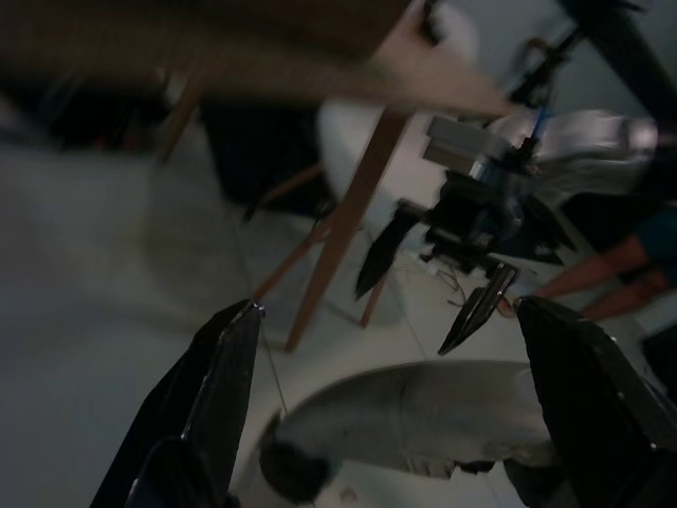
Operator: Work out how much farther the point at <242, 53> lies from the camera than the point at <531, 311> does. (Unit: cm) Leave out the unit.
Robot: 13.1
